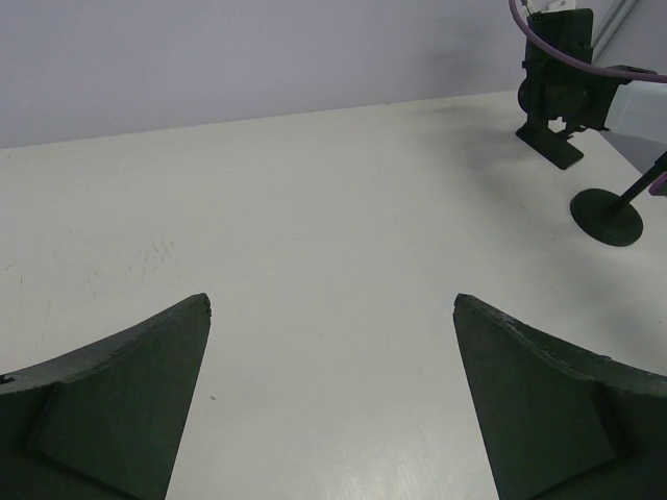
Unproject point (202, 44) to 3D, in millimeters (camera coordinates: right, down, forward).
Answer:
(-182, -289, 551)

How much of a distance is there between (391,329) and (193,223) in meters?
0.288

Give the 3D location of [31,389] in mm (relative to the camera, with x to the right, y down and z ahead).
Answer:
(-51, 22, 67)

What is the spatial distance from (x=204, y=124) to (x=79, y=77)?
0.176 m

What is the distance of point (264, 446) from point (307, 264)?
0.219 m

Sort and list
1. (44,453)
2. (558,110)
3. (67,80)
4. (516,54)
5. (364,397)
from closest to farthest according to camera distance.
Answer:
1. (44,453)
2. (364,397)
3. (558,110)
4. (67,80)
5. (516,54)

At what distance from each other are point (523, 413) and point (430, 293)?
0.437 m

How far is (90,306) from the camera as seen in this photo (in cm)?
45.0

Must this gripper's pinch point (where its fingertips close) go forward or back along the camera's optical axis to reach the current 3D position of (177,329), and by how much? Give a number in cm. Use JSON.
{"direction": "back", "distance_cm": 2.9}

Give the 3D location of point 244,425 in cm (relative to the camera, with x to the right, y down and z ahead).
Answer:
(-9.1, 16.8, 40.5)

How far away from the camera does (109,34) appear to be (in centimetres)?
50.3

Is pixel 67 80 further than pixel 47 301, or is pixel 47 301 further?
pixel 67 80

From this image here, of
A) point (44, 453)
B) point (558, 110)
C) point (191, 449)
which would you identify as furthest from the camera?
point (558, 110)

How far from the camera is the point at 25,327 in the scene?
0.426 meters

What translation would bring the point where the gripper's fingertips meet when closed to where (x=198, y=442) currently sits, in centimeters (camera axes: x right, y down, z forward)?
(-13.1, 16.1, 24.0)

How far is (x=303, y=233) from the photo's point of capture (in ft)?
1.805

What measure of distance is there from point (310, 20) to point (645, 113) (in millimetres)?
434

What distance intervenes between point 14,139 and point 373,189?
513 millimetres

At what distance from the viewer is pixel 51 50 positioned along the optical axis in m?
0.494

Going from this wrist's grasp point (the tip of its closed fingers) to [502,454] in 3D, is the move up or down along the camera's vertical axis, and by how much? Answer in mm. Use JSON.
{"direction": "down", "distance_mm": 36}

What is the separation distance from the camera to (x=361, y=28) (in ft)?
2.018

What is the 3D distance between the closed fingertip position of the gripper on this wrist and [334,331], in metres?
0.334

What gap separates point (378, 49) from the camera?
657 millimetres

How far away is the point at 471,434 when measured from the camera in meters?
0.431

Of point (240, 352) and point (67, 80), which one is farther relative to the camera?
point (67, 80)

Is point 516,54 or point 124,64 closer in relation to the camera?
point 124,64

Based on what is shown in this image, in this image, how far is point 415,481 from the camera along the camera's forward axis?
0.398m
